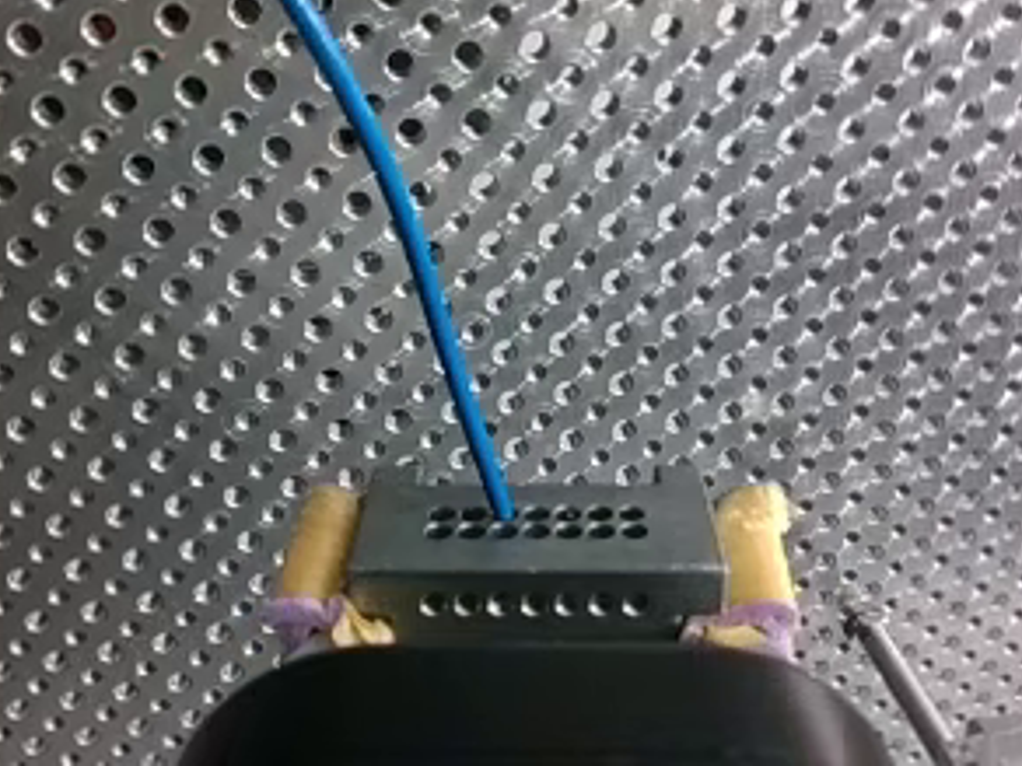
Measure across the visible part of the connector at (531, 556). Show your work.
Physical span ~ 4.2 cm
Edge pixels: (344, 556), (719, 556)
Span in the image = 719 - 344 = 375 px
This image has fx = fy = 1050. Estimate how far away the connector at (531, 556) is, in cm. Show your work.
Distance = focal length * physical span / span in the image = 1050 * 4.2 / 375 = 11.8 cm
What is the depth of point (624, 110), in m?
0.325
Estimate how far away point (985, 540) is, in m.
0.438
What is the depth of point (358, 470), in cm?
37.6
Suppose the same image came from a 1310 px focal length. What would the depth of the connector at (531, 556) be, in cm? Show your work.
Distance = focal length * physical span / span in the image = 1310 * 4.2 / 375 = 14.7 cm
